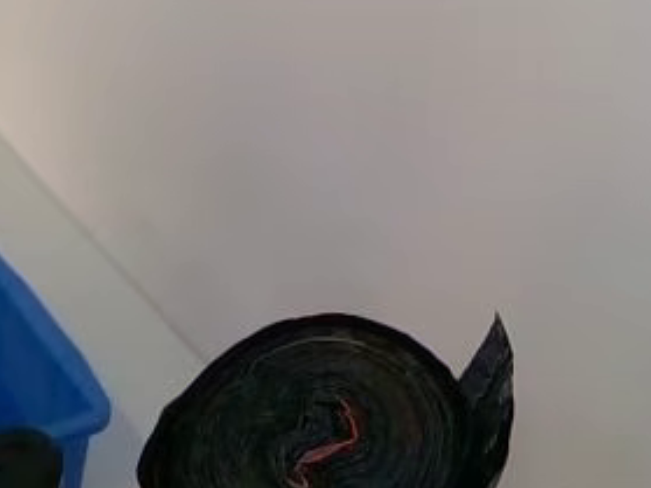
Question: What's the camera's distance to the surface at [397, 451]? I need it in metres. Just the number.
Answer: 0.126

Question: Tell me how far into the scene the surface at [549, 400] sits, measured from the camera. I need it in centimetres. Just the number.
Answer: 42.9

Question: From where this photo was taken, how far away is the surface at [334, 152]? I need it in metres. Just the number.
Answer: 0.498

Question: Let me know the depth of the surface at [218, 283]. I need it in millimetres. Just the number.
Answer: 611

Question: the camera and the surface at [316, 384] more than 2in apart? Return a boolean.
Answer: True

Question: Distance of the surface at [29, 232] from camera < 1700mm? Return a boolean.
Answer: True

